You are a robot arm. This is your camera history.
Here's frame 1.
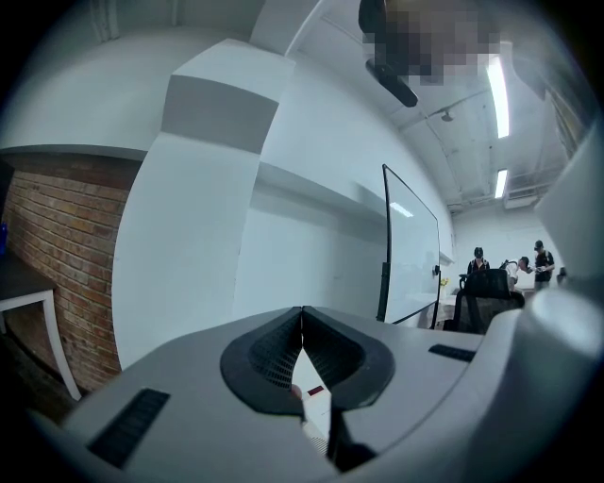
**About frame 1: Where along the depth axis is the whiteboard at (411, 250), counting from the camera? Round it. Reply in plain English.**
79 centimeters or so.

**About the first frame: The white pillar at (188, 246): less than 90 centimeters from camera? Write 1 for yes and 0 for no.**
1

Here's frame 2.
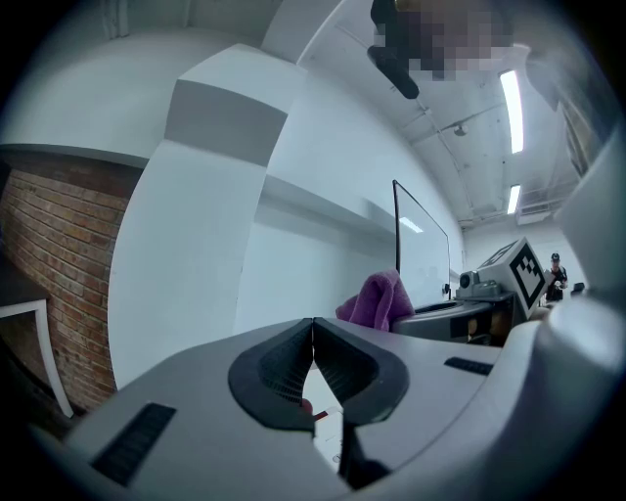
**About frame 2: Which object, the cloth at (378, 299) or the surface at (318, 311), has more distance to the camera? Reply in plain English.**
The surface at (318, 311), it's more distant.

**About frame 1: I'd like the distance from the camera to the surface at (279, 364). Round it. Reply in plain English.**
Maybe 7 centimeters.

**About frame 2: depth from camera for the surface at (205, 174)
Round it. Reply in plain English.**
Its depth is about 38 centimeters.

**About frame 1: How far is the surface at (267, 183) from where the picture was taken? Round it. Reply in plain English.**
Somewhere near 65 centimeters.

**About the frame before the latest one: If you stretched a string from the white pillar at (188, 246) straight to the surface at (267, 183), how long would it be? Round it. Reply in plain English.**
Roughly 45 centimeters.

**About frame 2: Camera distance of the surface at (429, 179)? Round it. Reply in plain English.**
Around 181 centimeters.

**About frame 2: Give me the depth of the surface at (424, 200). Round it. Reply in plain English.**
That's 147 centimeters.

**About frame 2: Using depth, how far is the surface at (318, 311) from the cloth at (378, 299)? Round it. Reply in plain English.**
Estimated: 65 centimeters.

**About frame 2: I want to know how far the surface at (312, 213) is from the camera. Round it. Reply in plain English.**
Its depth is about 76 centimeters.

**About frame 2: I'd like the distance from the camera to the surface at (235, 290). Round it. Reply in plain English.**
39 centimeters.

